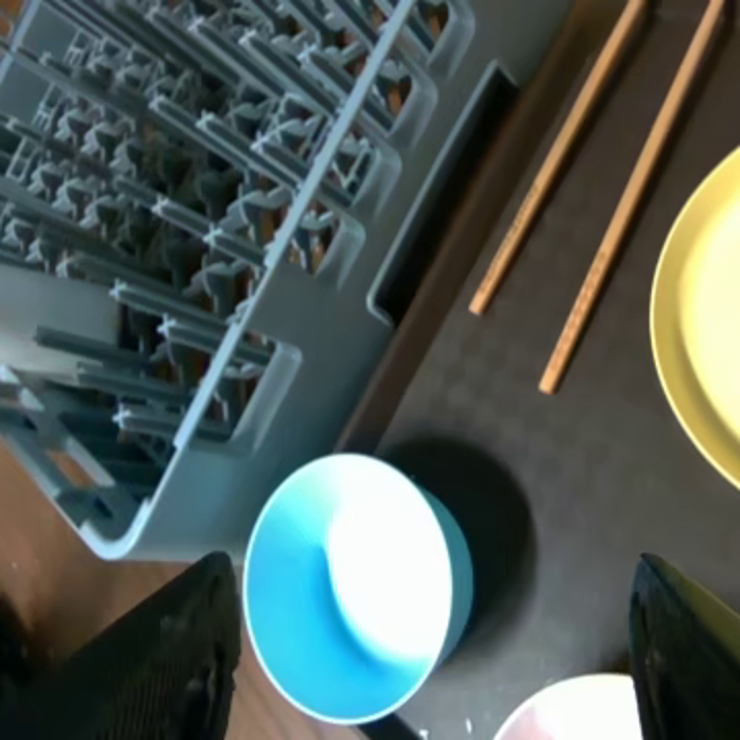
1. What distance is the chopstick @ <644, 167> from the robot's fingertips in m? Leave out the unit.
0.280
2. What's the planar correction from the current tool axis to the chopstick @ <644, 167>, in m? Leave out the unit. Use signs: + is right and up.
[0.103, 0.026]
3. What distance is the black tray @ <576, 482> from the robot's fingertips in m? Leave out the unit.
0.228
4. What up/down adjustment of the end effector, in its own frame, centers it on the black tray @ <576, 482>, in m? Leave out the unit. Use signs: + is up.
-0.107
